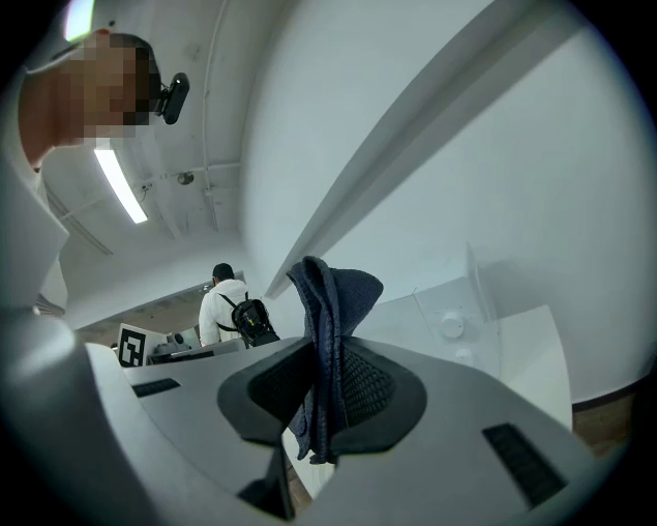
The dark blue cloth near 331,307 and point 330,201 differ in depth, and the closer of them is the dark blue cloth near 331,307.
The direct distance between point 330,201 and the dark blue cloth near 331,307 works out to 0.78 meters.
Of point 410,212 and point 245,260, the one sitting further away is point 245,260.
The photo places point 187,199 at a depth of 1.99 meters.
